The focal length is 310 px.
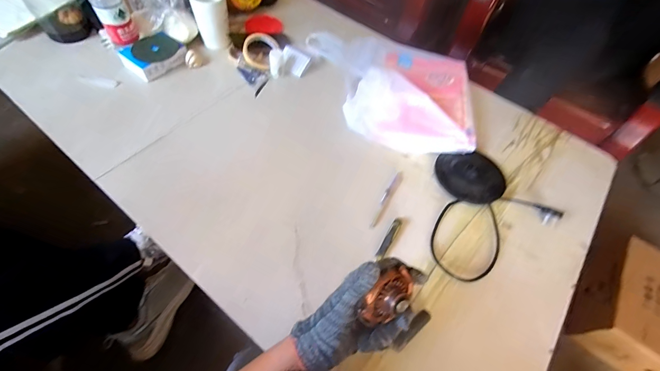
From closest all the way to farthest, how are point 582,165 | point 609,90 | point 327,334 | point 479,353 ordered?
point 327,334
point 479,353
point 582,165
point 609,90

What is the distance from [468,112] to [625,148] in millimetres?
712

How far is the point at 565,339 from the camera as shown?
0.92 meters

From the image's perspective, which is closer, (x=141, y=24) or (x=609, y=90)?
(x=141, y=24)

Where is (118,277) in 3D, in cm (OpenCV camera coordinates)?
(-43.0, 18.8, 64.0)

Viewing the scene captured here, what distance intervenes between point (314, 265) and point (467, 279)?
26.4 cm

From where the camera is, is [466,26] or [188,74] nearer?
[188,74]

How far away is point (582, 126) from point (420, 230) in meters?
0.71

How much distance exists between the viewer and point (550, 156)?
0.72 metres

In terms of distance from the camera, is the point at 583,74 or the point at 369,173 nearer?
the point at 369,173

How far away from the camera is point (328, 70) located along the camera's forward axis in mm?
803

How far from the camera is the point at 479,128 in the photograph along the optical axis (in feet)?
2.43

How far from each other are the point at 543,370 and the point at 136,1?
44.88 inches

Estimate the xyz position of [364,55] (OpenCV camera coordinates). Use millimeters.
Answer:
(90, -344, 828)

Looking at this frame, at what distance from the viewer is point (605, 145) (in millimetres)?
1046

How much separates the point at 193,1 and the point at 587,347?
1390mm

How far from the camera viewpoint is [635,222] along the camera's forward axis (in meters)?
1.26

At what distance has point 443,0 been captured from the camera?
4.720 ft

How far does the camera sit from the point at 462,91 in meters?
0.75

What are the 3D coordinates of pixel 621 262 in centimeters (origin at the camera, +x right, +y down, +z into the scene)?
(85.6, 22.6, 92.2)

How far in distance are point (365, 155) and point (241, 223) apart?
0.936 ft

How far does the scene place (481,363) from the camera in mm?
475

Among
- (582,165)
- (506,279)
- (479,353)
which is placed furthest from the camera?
(582,165)
